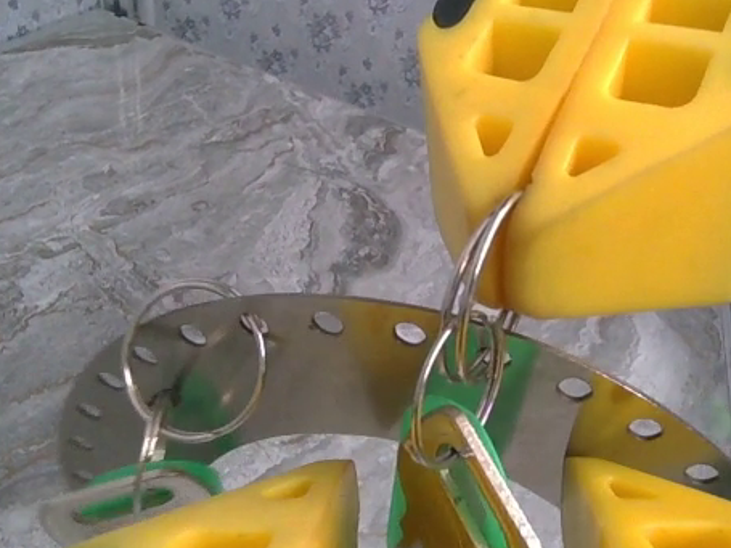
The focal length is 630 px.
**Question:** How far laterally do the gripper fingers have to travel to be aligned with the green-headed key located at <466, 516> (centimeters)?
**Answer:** 0.1 centimetres to the right

